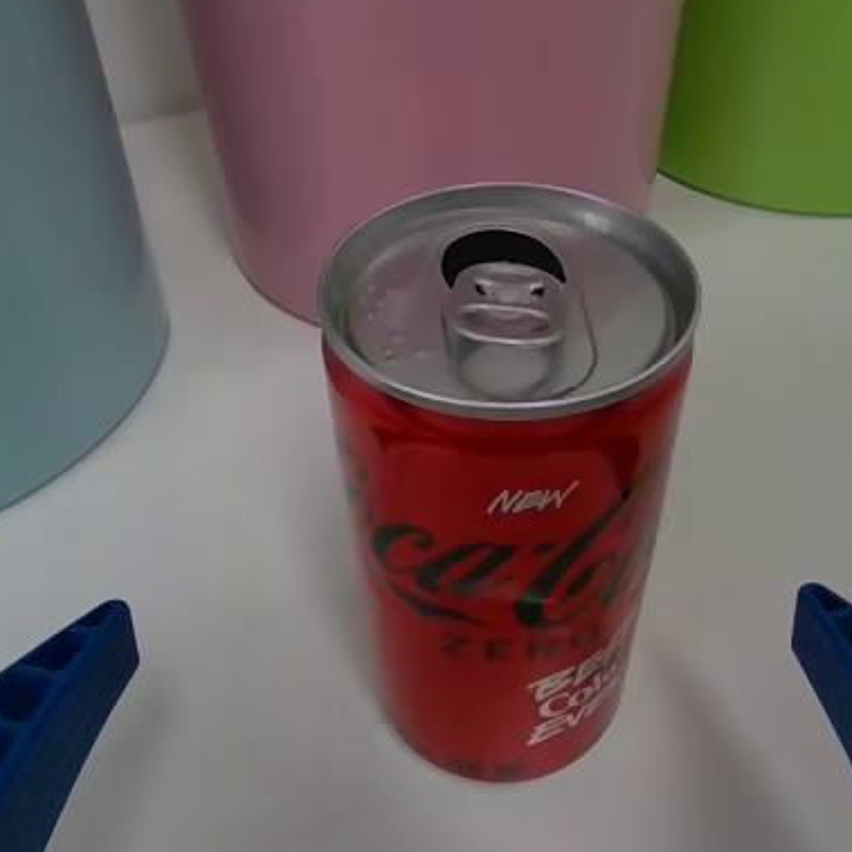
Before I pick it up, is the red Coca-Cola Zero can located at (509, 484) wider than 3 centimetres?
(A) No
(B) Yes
(B) Yes
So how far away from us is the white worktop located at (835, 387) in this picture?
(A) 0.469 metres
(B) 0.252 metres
(B) 0.252 metres
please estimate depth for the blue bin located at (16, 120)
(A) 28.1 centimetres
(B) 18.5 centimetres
(B) 18.5 centimetres
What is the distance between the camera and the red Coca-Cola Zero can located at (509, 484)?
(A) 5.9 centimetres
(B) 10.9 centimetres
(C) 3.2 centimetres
(B) 10.9 centimetres
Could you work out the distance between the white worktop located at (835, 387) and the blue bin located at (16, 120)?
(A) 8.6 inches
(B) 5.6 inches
(A) 8.6 inches
